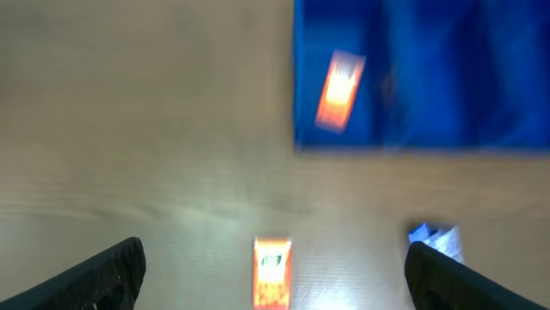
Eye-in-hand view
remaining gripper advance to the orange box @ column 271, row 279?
Roughly 11.9 centimeters.
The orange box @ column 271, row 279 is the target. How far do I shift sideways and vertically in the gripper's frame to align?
Left by 0.5 centimeters, down by 15.6 centimeters.
